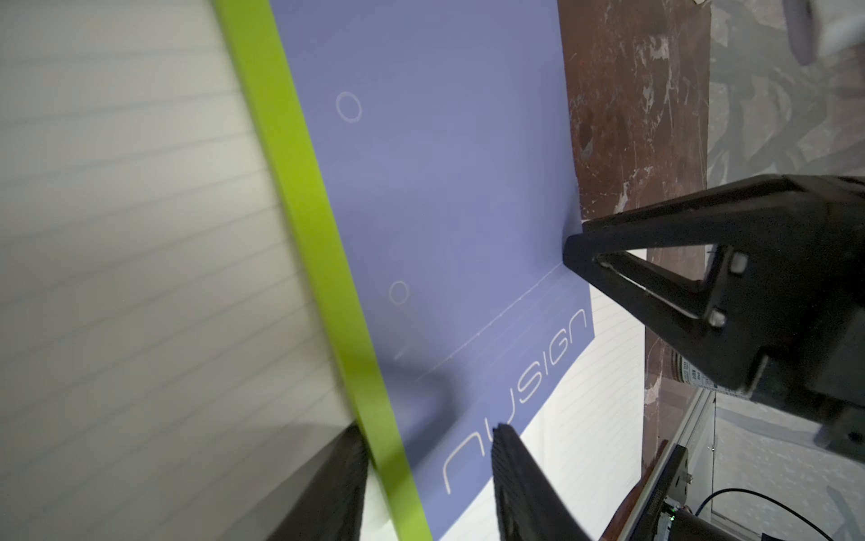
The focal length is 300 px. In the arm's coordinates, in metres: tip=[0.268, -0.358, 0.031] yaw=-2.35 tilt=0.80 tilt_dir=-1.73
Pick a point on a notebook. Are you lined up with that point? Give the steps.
Notebook: pixel (172, 397)
Going straight down, the gripper lands at: (418, 432)
Offset right in the image: about -0.061 m
Offset up in the image: about 0.027 m
Image right, in the arm's axes = (cos(yaw), sin(yaw)) = (cos(-2.35), sin(-2.35)) = (-0.703, -0.711)
Image up, in the arm's axes = (-sin(yaw), cos(yaw)) = (0.711, -0.703)
Move = offset right * image right + offset up * image up = -0.061 * (-0.703, -0.711) + 0.027 * (0.711, -0.703) = (0.062, 0.024) m
Goal = tip + move = (0.268, -0.358) + (0.062, 0.024) = (0.330, -0.334) m
Length of the move = sqrt(0.062^2 + 0.024^2) = 0.066 m
Lined up (within 0.02 m)? 0.066 >= 0.02, so no
